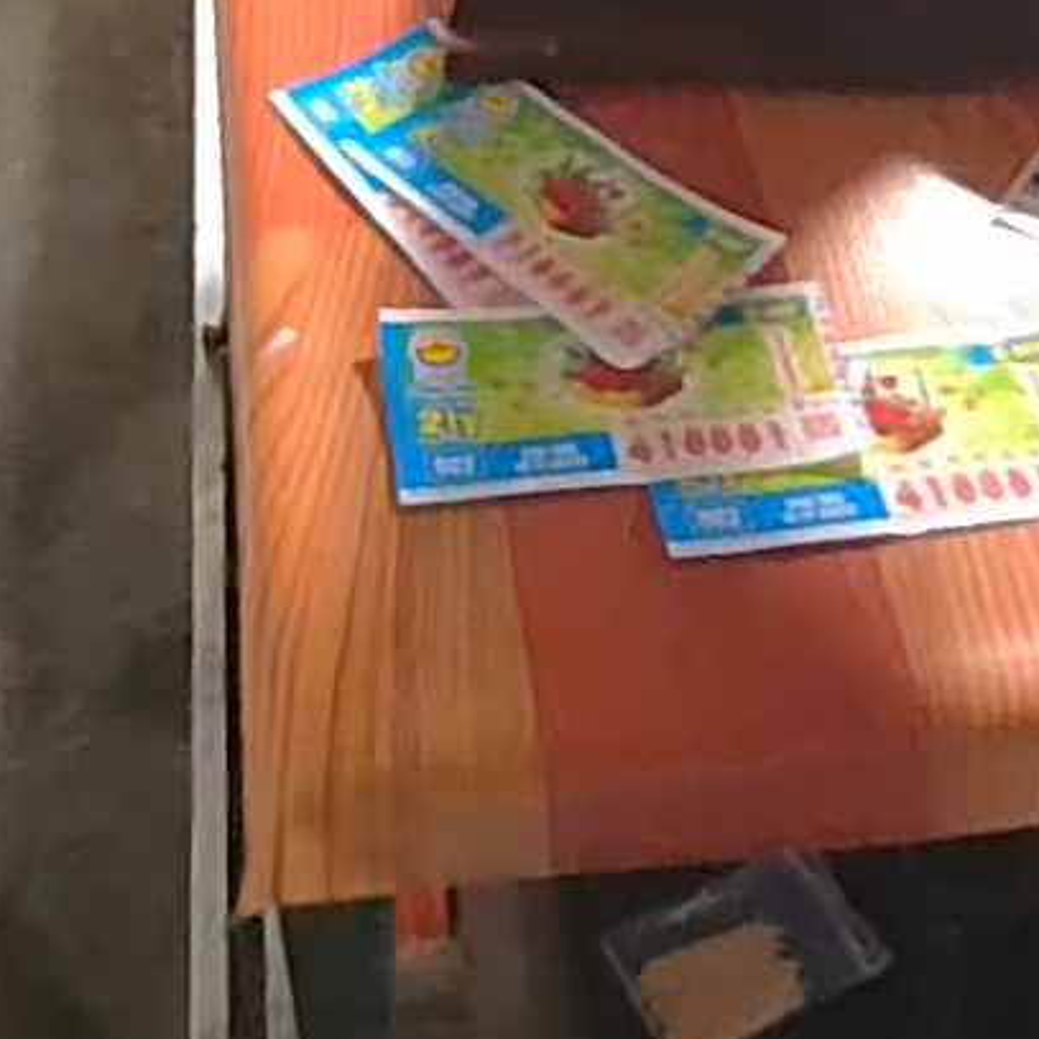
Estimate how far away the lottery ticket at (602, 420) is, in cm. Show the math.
Endpoints: (379, 411), (841, 365)
True size: about 12.5 cm
Size in pixels = sqrt((841 - 379)^2 + (411 - 365)^2) = 464 px
Focal length: about 1700 px
Distance from the camera = focal length * true size / size in pixels = 1700 * 12.5 / 464 = 45.8 cm
